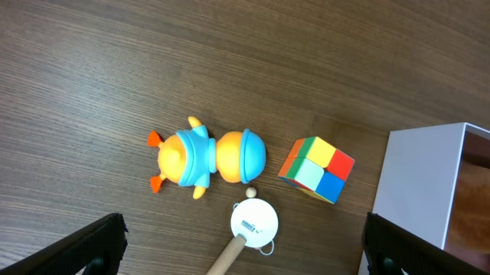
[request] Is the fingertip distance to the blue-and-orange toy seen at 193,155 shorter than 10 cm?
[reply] Nope
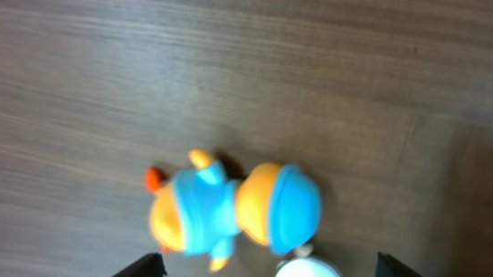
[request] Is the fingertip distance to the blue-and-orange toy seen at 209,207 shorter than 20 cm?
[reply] Yep
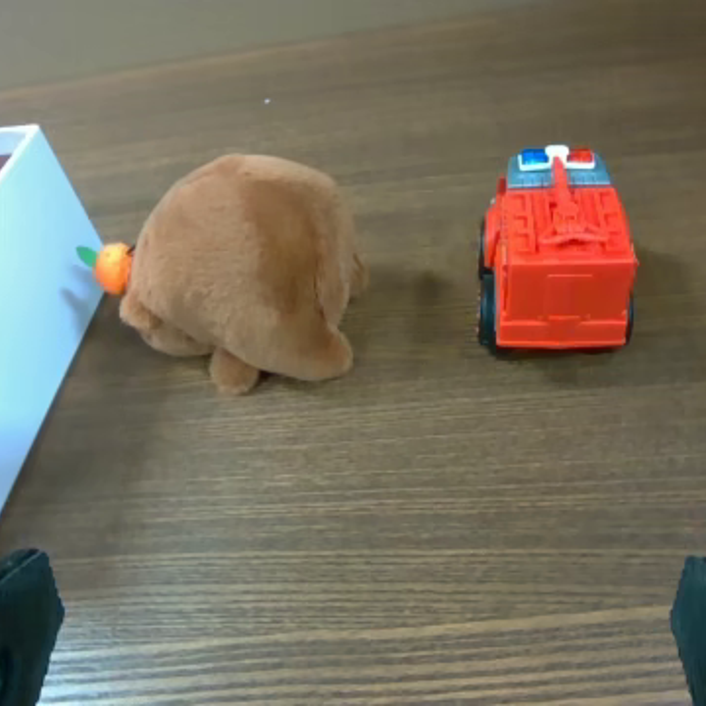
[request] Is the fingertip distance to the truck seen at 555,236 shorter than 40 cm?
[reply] Yep
